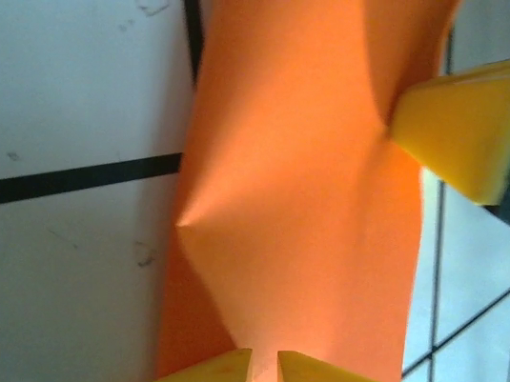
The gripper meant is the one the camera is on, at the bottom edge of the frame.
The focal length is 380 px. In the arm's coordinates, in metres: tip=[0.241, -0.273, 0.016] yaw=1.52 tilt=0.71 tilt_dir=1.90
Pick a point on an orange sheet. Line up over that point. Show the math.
Orange sheet: pixel (296, 216)
Where the gripper would land: (249, 357)
Error right in the image ≈ 0.015 m
Error up in the image ≈ 0.036 m
Image right, in the arm's axes = (cos(yaw), sin(yaw)) = (cos(1.52), sin(1.52)) = (0.051, 0.999)
Image up, in the arm's axes = (-sin(yaw), cos(yaw)) = (-0.999, 0.051)
Move = error right · image right + error up · image up = 0.015 · (0.051, 0.999) + 0.036 · (-0.999, 0.051) = (-0.035, 0.017) m
Goal = tip + move = (0.241, -0.273) + (-0.035, 0.017) = (0.206, -0.256) m
Distance to move = √((-0.035)² + 0.017²) = 0.039 m
Lined up before the move (within 0.02 m)? 0.039 ≥ 0.02, so no
